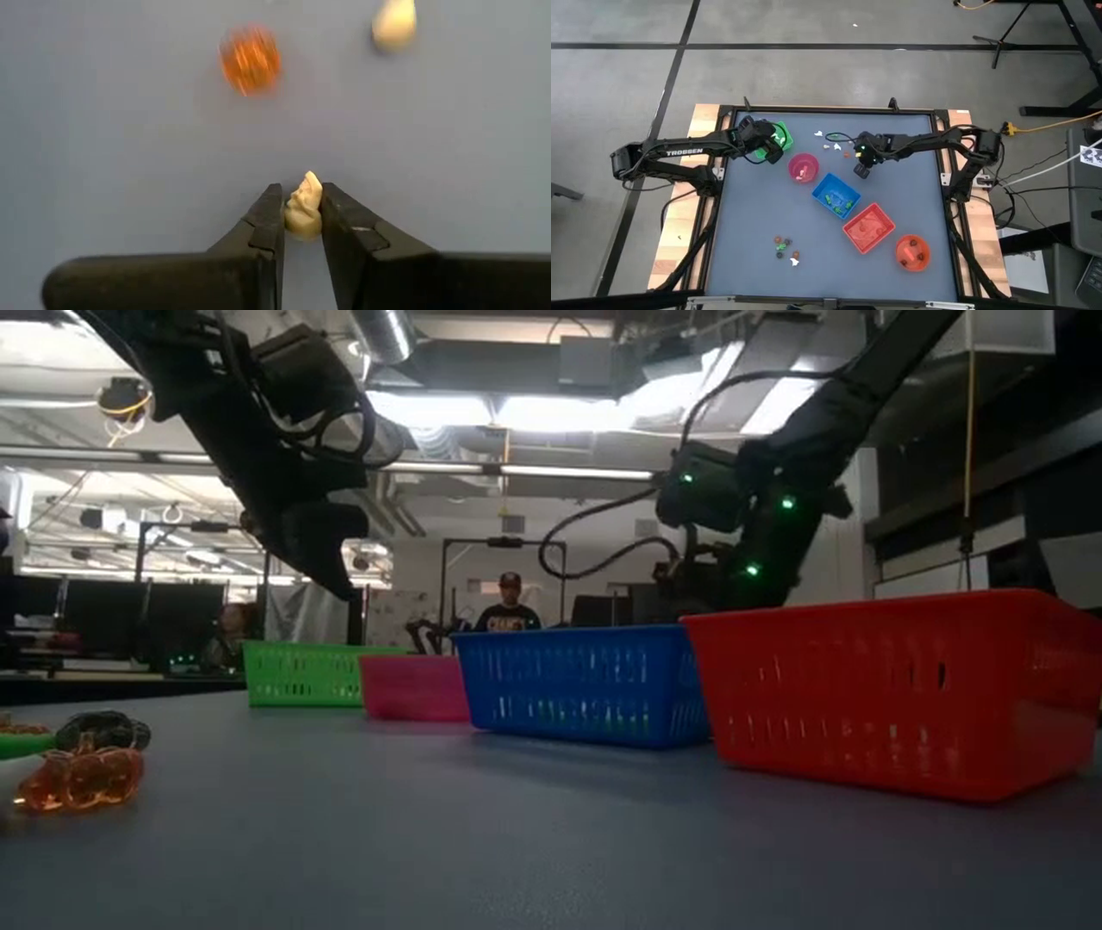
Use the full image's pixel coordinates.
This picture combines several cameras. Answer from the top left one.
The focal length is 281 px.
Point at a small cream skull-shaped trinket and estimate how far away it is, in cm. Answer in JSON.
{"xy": [300, 207], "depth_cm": 9.9}
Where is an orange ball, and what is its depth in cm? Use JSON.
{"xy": [250, 58], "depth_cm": 10.9}
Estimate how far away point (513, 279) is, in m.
0.04
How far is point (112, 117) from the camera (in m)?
0.12
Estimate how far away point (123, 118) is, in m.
0.12
